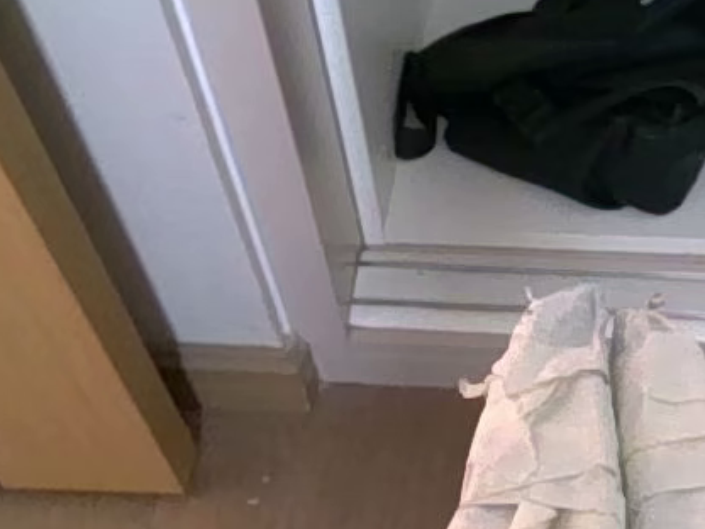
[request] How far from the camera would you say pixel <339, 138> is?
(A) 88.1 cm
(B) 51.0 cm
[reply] (A)
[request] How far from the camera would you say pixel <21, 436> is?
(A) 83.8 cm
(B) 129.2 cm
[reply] (A)
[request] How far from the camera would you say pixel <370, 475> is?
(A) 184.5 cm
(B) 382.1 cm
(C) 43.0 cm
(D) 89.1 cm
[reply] (D)
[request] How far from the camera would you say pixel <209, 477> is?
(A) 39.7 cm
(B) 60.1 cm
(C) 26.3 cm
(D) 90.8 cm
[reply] (D)
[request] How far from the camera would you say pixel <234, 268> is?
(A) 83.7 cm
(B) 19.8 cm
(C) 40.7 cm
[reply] (A)
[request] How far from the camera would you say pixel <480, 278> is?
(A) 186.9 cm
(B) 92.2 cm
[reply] (B)
